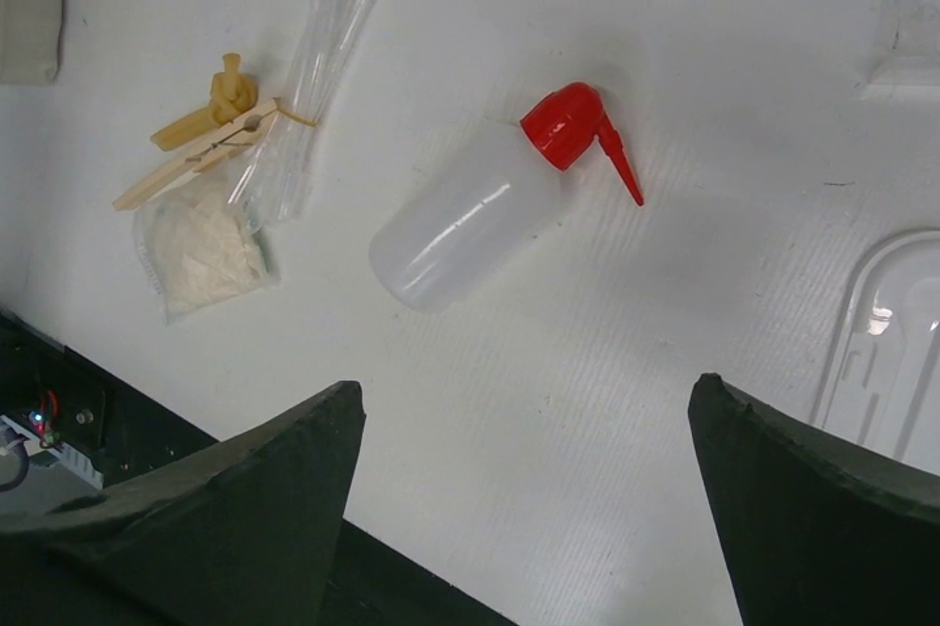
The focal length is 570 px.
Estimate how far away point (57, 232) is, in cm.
47.4
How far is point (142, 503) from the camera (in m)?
0.07
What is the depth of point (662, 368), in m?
0.33
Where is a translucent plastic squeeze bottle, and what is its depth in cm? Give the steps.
Position in the image: (478, 213)
Opposite edges: (371, 264), (619, 134)
Size in pixels = √((619 − 371)² + (264 − 134)²) = 280 px
Physical size ≈ 15.1 cm
Distance from the camera = focal length × physical size ÷ size in pixels = 570 × 15.1 ÷ 280 = 30.7 cm
